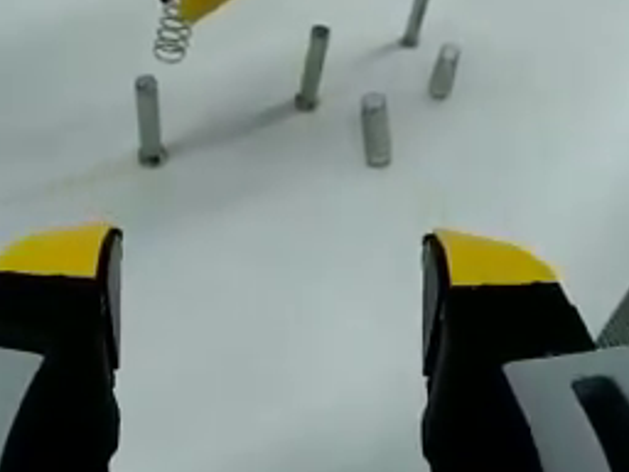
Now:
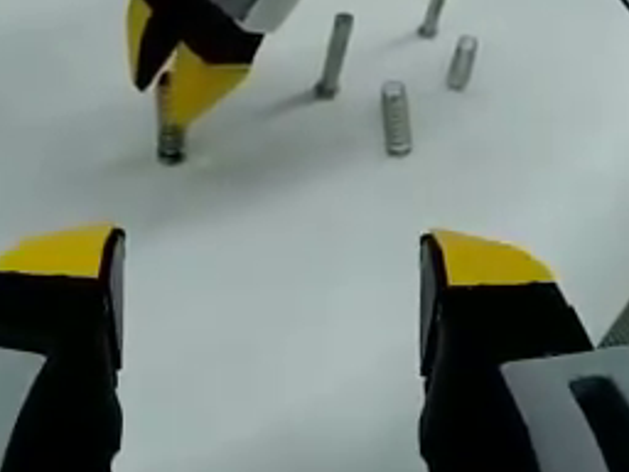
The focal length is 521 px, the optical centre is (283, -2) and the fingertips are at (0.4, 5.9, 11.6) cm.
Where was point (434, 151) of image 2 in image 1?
[418, 158]
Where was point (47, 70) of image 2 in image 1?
[39, 83]
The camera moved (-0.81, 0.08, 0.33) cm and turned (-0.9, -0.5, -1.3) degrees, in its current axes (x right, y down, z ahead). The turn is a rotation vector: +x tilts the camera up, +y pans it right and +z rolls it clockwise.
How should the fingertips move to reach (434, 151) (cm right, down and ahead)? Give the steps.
Match in image 1: (418, 158)
Lens distortion: too large to triangulate
Depth ≈ 29.6 cm
Right of the camera ≈ 9.1 cm
Down from the camera ≈ 9.2 cm
From the fingertips = (right, down, depth) - fingertips = (9.1, 9.2, 29.6) - (0.4, 5.9, 11.6) = (8.7, 3.3, 18.0) cm
Is that point where the fingertips would close? no
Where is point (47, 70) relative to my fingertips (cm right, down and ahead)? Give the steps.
Match in image 1: (39, 83)
Lens distortion: too large to triangulate
Depth ≈ 31.6 cm
Right of the camera ≈ -15.5 cm
Down from the camera ≈ 4.7 cm
From the fingertips = (right, down, depth) - fingertips = (-15.5, 4.7, 31.6) - (0.4, 5.9, 11.6) = (-15.9, -1.2, 20.0) cm
Is that point where the fingertips would close? no
